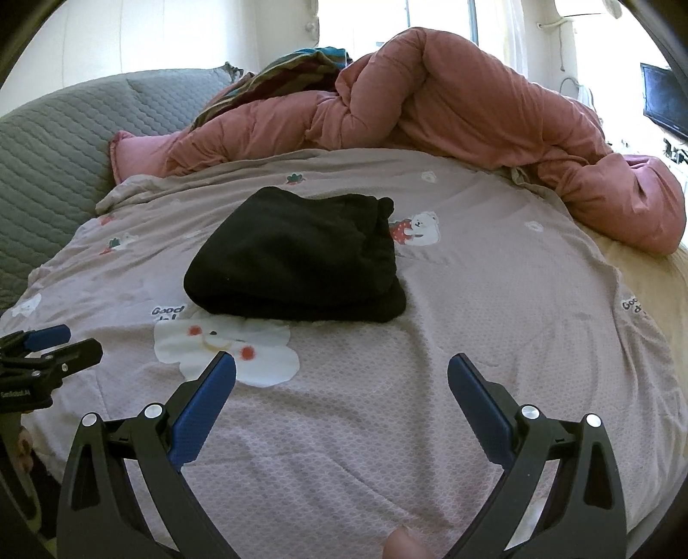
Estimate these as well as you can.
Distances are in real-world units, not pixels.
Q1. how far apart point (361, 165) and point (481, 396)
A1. Somewhere around 22.6 inches.

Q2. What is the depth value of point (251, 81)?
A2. 23.3 inches, roughly.

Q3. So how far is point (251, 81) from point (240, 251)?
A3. approx 28.4 inches

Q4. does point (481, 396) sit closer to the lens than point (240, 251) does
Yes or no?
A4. Yes

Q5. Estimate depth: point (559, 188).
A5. It's roughly 15.5 inches from the lens.

